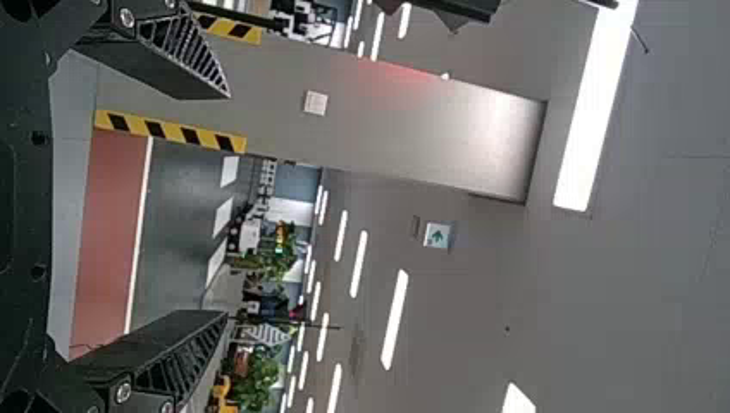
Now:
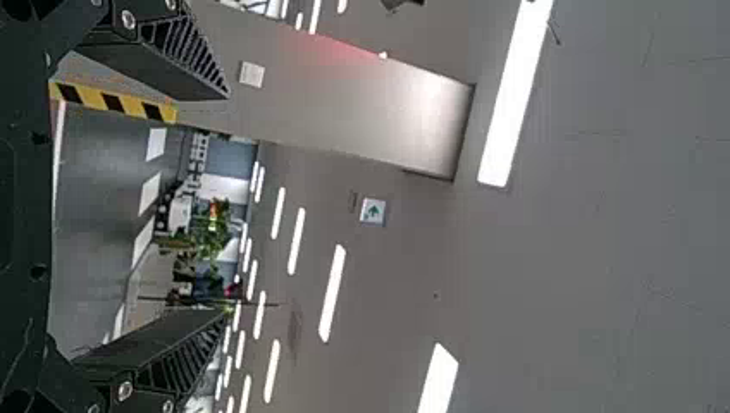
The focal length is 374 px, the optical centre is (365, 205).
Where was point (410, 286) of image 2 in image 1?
[478, 317]
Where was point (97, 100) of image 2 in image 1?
[177, 134]
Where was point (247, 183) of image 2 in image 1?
[311, 206]
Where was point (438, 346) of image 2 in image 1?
[511, 388]
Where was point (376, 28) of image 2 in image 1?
[437, 50]
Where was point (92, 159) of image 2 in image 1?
[174, 186]
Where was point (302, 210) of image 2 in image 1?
[364, 234]
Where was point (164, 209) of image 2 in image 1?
[235, 231]
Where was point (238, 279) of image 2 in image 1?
[302, 300]
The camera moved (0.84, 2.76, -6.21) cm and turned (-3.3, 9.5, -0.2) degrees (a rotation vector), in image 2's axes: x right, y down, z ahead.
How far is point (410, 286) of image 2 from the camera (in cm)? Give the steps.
Same point in image 1: (478, 317)
Lens distortion: small
Without the rotation = (478, 317) rotated by (3.3, -9.5, 0.2) degrees = (411, 291)
Disparity in y = 291 - 286 = 5 px, too small to triangulate
Depth by eye ~ 312.4 cm
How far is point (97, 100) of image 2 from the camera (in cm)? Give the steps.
Same point in image 1: (177, 134)
Lens distortion: small
Without the rotation = (177, 134) rotated by (3.3, -9.5, 0.2) degrees = (88, 102)
Disparity in x = 88 - 97 = -9 px, too small to triangulate
Depth by eye ~ 193.1 cm
